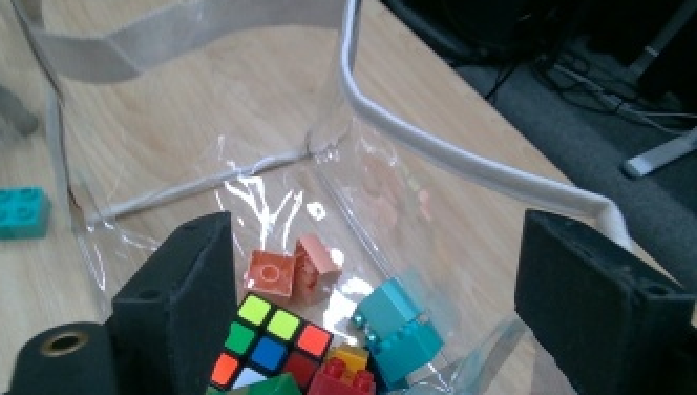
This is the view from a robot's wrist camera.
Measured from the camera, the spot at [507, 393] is 0.32 m away.
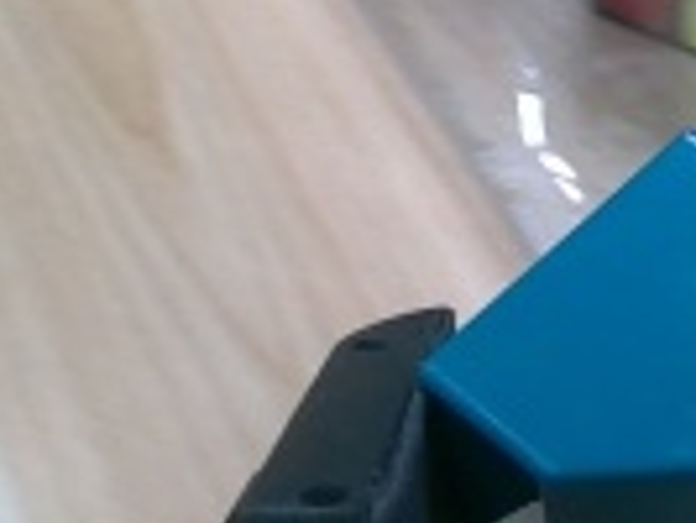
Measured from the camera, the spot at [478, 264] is 0.17 m away.
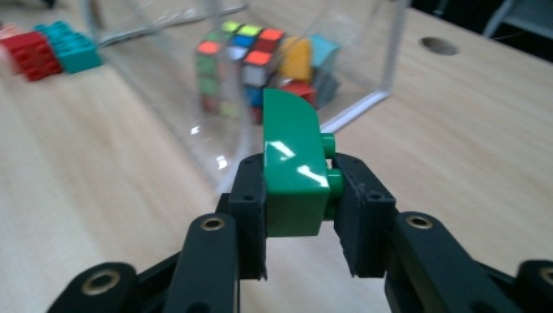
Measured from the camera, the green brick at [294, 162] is 0.09 m away.
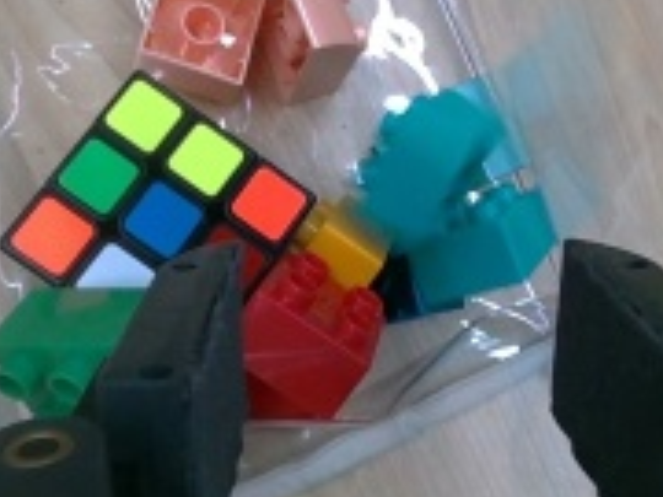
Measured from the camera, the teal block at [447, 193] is 0.23 m away.
